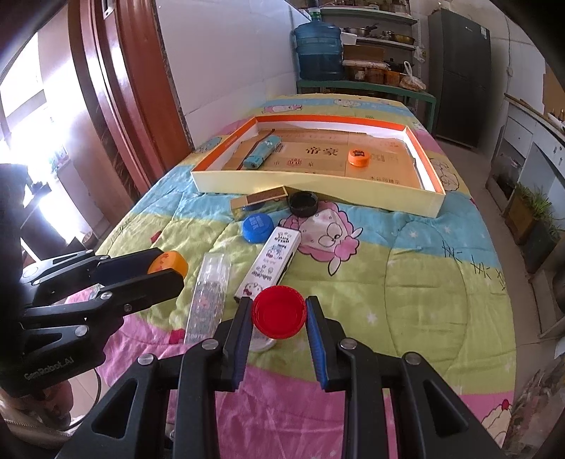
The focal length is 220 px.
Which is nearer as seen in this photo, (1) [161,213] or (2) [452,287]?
(2) [452,287]

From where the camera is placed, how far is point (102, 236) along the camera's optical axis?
111.2 cm

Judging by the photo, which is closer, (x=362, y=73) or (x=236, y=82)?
(x=236, y=82)

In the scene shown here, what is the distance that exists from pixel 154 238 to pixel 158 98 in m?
0.272

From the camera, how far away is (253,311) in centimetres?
11.2

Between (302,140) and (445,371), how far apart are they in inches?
14.23

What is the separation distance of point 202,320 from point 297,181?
0.520 ft

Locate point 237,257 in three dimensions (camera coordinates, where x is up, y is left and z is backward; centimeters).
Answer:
(-1.0, 3.8, -19.0)

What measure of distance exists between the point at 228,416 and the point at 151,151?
412 millimetres

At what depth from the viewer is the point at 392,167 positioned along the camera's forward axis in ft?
0.837

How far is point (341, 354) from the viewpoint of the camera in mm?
73

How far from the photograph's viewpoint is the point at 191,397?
1.95 inches

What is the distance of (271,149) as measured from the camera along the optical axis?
0.976ft

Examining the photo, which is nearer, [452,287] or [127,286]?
[127,286]

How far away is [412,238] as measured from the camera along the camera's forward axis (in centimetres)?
18.0

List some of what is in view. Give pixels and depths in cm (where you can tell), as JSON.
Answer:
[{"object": "red cap", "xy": [279, 316], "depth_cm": 11.3}, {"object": "cartoon quilt", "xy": [406, 275], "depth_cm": 15.7}, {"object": "clear case", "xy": [208, 297]}]

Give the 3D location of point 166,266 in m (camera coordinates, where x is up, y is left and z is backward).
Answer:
(-0.012, 0.072, -0.124)

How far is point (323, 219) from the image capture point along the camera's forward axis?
205mm
